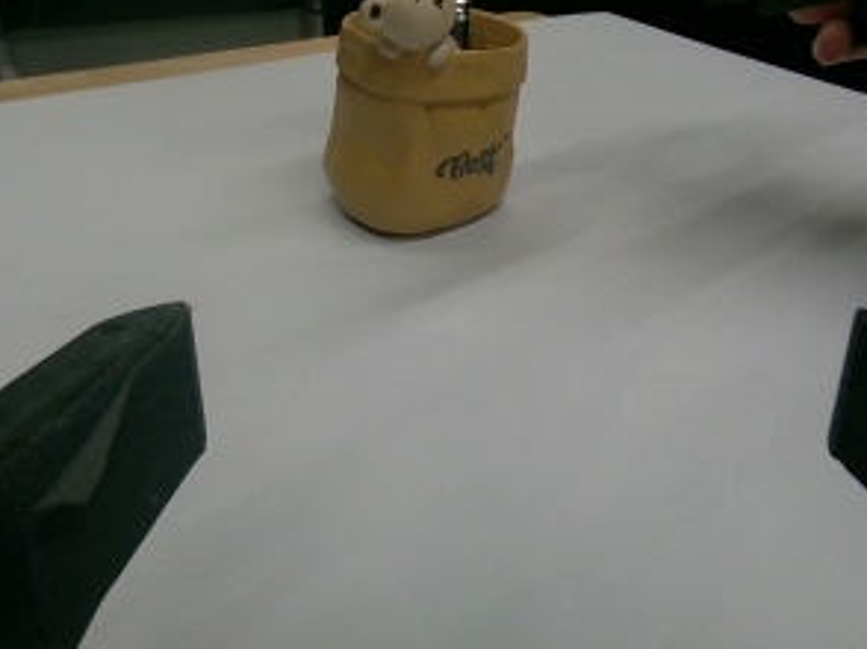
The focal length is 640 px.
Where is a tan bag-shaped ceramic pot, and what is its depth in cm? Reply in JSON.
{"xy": [417, 148], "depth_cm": 25.0}
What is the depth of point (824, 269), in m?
0.286
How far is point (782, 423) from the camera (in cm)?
20.8
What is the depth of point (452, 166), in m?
0.260
